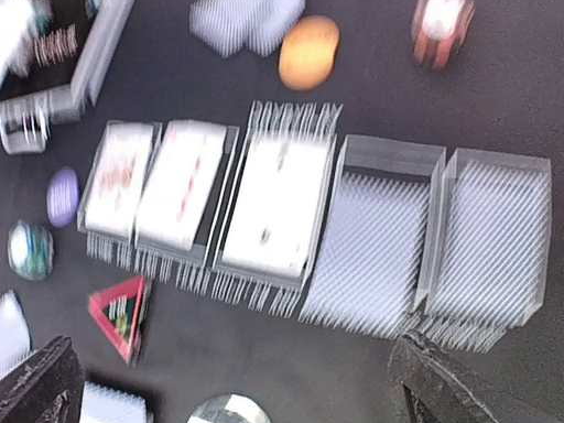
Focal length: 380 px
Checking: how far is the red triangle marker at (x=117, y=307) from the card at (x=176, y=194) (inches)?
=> 4.2 inches.
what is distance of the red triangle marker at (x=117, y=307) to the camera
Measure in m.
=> 0.281 meters.
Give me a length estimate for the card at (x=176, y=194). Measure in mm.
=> 108 millimeters.
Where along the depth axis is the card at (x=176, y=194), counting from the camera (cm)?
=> 30.3 centimeters.
